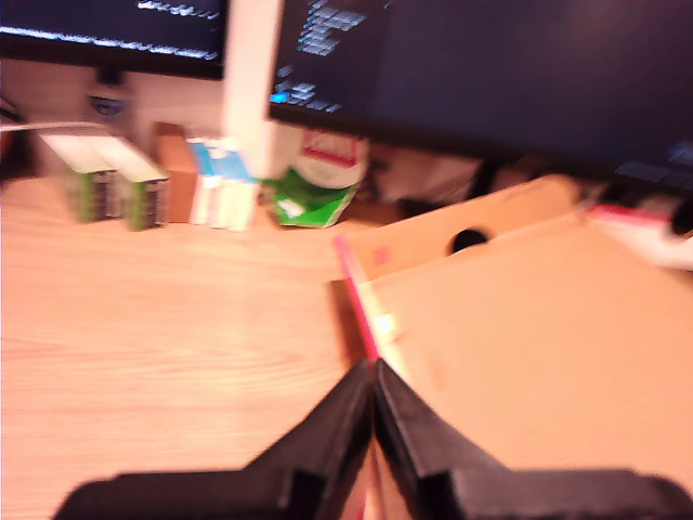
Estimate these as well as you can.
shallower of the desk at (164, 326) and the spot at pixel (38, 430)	spot at pixel (38, 430)
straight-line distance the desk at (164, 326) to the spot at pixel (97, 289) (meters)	0.064
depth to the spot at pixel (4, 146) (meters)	0.475
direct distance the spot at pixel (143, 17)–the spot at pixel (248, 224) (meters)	0.206
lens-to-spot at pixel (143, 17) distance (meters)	0.436
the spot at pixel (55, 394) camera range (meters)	0.273
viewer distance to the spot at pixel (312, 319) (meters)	0.390
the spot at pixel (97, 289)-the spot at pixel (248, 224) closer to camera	spot at pixel (97, 289)
